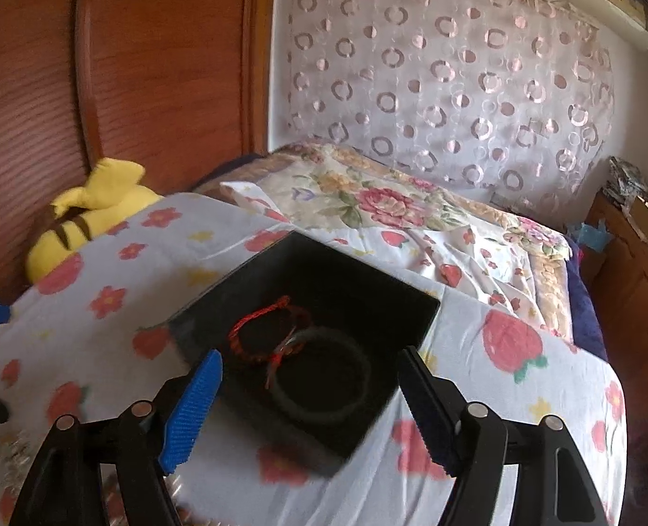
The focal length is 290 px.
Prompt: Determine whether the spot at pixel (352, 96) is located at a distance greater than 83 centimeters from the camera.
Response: Yep

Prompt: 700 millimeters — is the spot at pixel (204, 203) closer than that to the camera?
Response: Yep

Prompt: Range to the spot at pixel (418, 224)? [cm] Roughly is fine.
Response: Close to 92 centimeters.

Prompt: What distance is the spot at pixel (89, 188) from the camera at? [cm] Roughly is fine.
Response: 46 centimeters or so.

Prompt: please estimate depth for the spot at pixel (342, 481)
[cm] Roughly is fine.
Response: Close to 14 centimeters.

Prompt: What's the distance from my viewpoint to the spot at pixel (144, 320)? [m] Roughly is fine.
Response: I'd estimate 0.21 meters.

